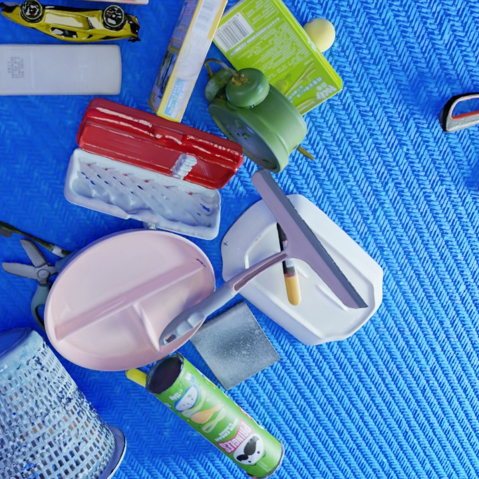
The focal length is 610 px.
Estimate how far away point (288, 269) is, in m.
0.801
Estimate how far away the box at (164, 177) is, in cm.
73.1
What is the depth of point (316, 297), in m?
0.831
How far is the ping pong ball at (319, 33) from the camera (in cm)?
72.9
